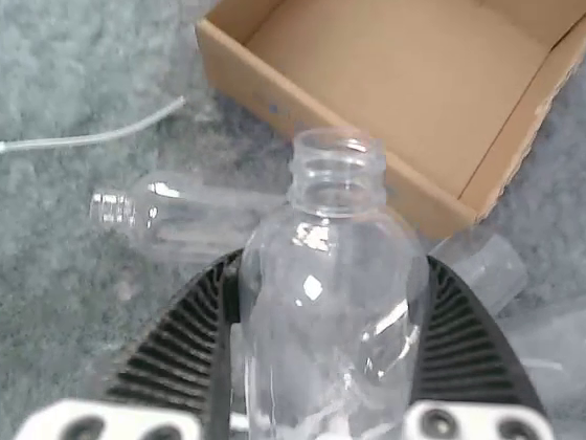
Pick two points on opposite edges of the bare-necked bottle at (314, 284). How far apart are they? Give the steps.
Real size ≈ 4.8 cm
Endpoints: (241, 284), (428, 284)
Size in the image = 428 − 241 = 187 px
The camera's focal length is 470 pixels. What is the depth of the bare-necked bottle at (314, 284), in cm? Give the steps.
Depth = focal length × real size / size in the image = 470 × 4.8 / 187 = 12.1 cm
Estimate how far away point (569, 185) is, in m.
0.27
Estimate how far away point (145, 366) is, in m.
0.09
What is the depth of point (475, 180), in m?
0.25
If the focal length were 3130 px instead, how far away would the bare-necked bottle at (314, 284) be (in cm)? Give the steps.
Depth = focal length × real size / size in the image = 3130 × 4.8 / 187 = 80.3 cm
